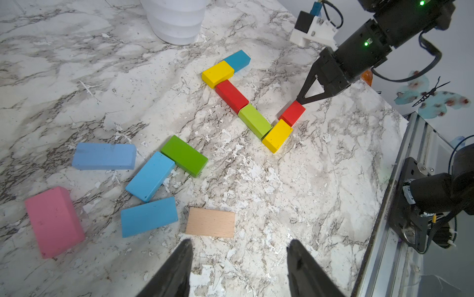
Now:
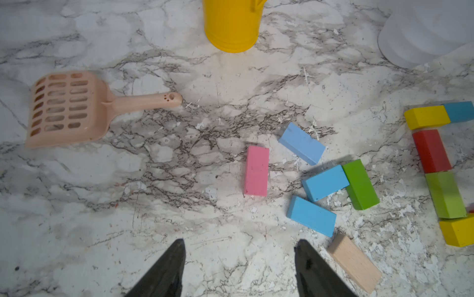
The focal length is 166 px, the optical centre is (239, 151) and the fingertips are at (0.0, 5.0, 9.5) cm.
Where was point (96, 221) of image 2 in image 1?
out of view
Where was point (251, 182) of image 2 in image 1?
[49, 239]
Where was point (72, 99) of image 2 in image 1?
out of view
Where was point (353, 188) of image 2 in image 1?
[179, 163]
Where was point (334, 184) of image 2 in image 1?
[159, 172]
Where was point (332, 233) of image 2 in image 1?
[179, 214]
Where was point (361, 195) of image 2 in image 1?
[190, 164]
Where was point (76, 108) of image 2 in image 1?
out of view
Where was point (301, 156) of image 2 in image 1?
[115, 167]
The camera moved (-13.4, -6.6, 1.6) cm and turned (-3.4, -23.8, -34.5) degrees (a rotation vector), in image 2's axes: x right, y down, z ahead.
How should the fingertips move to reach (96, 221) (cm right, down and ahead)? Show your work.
In image 1: out of view, so can't triangulate
Depth by eye ≈ 20.0 cm
Right of the camera ≈ -17.2 cm
Down from the camera ≈ 7.9 cm
Offset = (right, down, depth) - fingertips = (-17.2, 7.9, 20.0) - (0.0, 5.0, 9.5) = (-17.2, 2.9, 10.5) cm
Would closing now pinch that exact spot? no
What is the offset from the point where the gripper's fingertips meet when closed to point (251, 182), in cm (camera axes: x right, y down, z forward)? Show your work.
In image 1: (49, 239)
Lens distortion: small
Corrected for the turn = (49, 239) rotated by (3.4, 23.8, 34.5) degrees = (153, 135)
Disparity in x = 153 - 251 = -98 px
Pixels from centre = 153 - 239 = -86 px
Depth = (focal length × move right - pixels from centre × move ahead) / disparity = (166 × (-13.4) - (-86) × 1.6) / (-98) = (-2224.4 - (-137.6)) / (-98) = -2086.8 / (-98) = 21.3 cm
Right of the camera ≈ 1.6 cm
Down from the camera ≈ 3.7 cm
Offset = (right, down, depth) - fingertips = (1.6, 3.7, 21.3) - (0.0, 5.0, 9.5) = (1.6, -1.3, 11.8) cm
Would closing now pinch that exact spot? no
